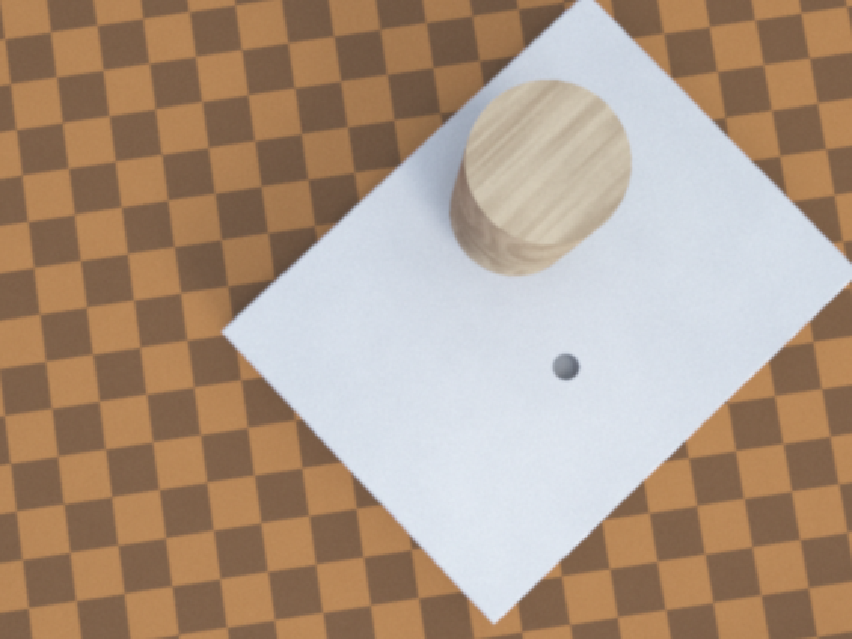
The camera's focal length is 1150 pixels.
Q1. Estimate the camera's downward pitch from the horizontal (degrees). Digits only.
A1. 86

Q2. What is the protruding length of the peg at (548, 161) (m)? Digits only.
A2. 0.063

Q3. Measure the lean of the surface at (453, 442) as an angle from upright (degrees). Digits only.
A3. 90

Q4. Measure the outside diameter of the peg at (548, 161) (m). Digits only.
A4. 0.033

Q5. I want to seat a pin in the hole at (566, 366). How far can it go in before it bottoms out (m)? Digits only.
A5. 0.010

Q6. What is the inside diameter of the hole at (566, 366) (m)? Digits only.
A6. 0.007

